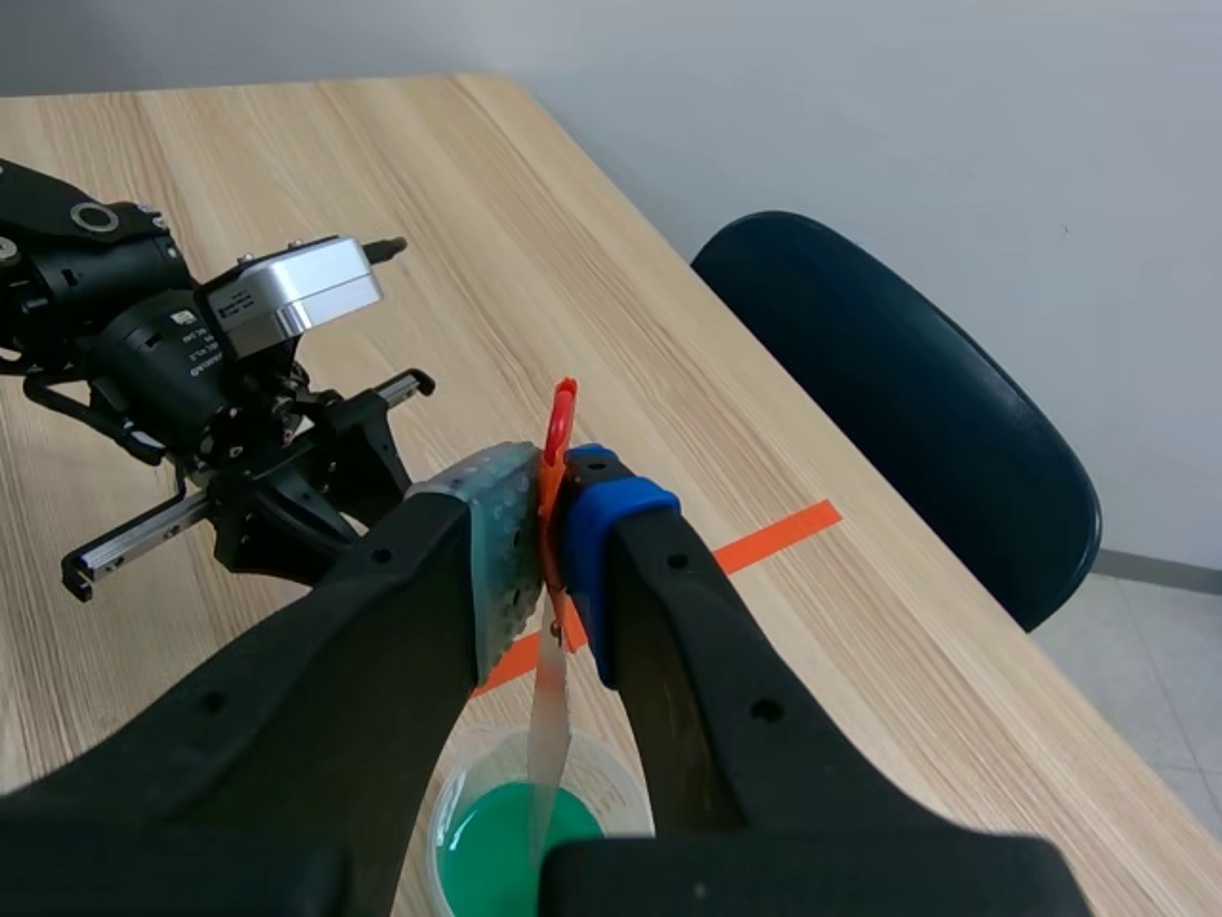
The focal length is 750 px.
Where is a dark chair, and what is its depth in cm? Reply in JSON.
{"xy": [917, 423], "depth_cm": 60.7}
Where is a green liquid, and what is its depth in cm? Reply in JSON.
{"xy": [487, 841], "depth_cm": 35.1}
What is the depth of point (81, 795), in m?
0.055
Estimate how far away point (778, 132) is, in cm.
89.8
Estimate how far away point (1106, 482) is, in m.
1.327
